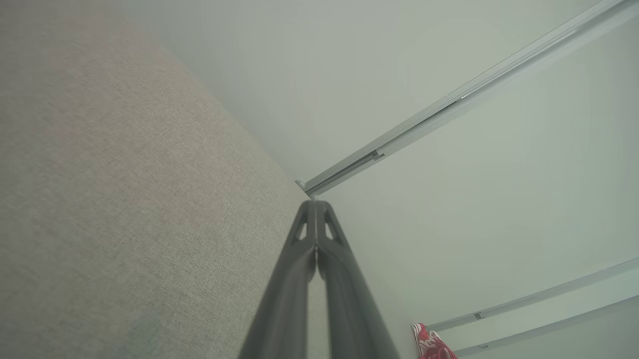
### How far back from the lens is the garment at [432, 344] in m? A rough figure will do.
0.53 metres

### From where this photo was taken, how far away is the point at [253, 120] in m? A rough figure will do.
0.69 metres

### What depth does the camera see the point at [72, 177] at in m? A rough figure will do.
0.15 metres

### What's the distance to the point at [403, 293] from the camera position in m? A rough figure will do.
1.10 metres

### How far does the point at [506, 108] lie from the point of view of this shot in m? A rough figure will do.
0.65 metres

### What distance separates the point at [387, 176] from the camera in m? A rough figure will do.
0.79 metres

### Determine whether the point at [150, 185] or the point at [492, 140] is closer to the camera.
The point at [150, 185]

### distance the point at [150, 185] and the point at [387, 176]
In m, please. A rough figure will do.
0.69 metres

